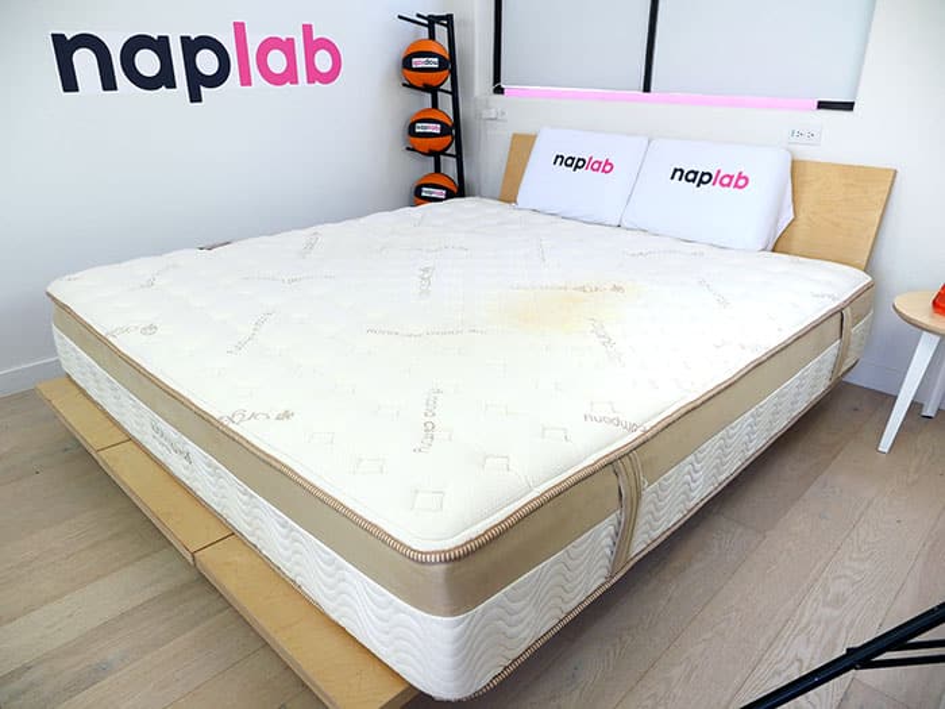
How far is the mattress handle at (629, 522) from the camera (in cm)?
130.0
